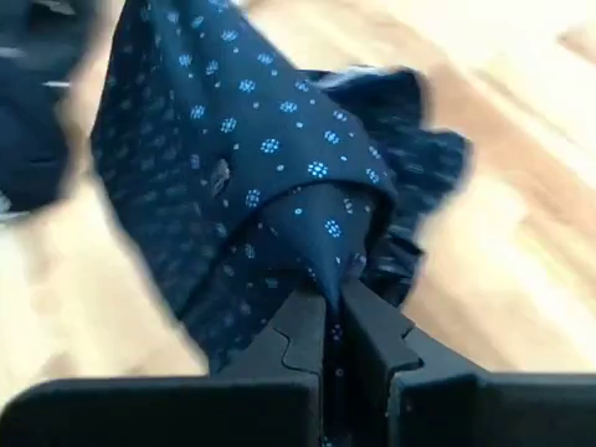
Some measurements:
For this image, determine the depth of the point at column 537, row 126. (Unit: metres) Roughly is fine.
0.27
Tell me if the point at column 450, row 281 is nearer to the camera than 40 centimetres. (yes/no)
Yes
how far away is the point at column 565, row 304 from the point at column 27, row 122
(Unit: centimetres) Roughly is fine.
45
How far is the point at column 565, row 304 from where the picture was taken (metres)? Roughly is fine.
0.24
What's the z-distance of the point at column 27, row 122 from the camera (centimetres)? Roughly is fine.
36
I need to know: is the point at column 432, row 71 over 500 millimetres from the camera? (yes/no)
No
